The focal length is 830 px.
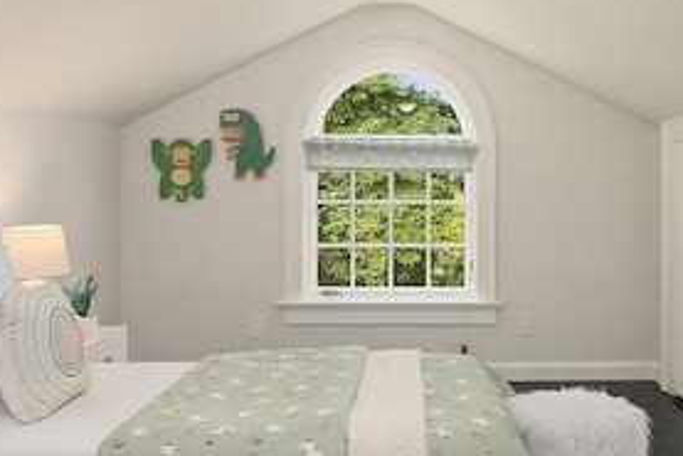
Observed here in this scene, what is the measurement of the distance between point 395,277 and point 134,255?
1.62m

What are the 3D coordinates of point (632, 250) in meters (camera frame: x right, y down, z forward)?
(1.81, 0.14, 4.99)

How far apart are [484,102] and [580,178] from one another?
76 centimetres

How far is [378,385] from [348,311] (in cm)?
253

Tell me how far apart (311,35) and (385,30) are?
1.50 ft

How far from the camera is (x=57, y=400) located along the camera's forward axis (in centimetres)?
240

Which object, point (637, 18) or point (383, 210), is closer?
point (637, 18)

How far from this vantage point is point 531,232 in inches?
198

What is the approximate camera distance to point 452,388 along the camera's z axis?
2.56 metres

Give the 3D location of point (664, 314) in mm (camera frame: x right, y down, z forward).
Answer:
(1924, 513, 4759)

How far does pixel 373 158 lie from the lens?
5.08 metres

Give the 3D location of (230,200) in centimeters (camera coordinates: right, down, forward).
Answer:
(-67, -17, 519)

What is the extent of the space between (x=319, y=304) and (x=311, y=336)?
0.71 feet

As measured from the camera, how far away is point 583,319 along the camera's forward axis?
5025 mm

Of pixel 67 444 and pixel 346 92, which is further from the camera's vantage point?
pixel 346 92

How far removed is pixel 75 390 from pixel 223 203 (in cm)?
277

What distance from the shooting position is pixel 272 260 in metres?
5.18

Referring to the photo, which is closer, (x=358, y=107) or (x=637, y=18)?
(x=637, y=18)

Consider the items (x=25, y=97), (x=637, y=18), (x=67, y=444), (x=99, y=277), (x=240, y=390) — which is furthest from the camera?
(x=99, y=277)

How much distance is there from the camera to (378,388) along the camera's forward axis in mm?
2542

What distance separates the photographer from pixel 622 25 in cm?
334

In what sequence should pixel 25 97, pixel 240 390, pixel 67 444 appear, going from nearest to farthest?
pixel 67 444
pixel 240 390
pixel 25 97

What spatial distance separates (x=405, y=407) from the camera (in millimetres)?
2299
